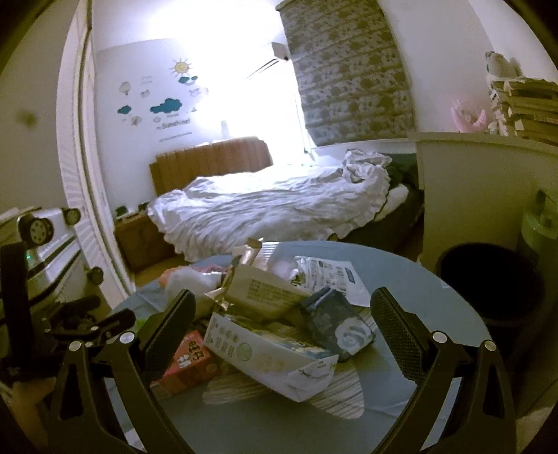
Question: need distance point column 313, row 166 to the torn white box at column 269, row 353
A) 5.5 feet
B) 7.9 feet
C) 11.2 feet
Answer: B) 7.9 feet

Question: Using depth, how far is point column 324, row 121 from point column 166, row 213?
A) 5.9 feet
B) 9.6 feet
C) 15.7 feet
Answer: A) 5.9 feet

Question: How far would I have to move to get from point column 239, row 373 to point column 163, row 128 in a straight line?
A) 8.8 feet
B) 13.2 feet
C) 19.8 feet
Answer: A) 8.8 feet

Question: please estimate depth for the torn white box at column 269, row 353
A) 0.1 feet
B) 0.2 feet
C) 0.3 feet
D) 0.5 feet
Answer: D) 0.5 feet

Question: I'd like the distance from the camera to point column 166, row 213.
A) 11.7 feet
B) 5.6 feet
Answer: B) 5.6 feet

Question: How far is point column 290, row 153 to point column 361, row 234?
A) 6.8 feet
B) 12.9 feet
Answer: A) 6.8 feet

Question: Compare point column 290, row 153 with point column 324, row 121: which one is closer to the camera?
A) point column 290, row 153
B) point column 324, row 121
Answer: B) point column 324, row 121

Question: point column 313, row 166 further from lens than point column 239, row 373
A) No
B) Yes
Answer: B) Yes

